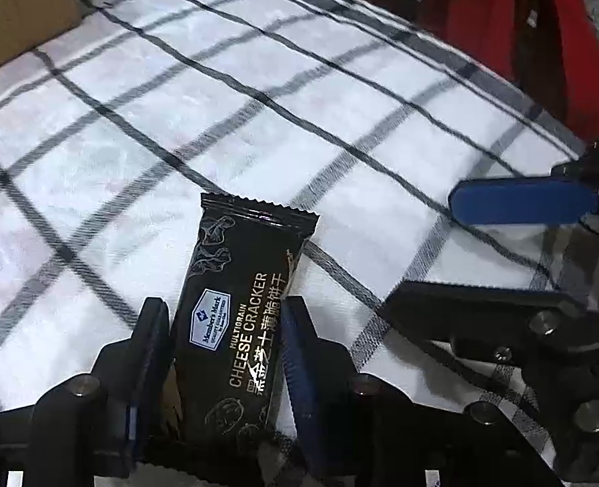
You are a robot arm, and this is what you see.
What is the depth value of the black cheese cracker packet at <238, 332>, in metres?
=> 0.114 m
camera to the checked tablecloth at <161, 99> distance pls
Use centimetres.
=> 18.6 cm
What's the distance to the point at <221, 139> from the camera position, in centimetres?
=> 17.7 cm
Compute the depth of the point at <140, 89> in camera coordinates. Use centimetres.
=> 18.7 cm
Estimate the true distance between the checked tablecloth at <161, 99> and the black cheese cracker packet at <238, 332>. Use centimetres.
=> 13.0 cm
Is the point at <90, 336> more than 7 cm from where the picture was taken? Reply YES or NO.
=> YES
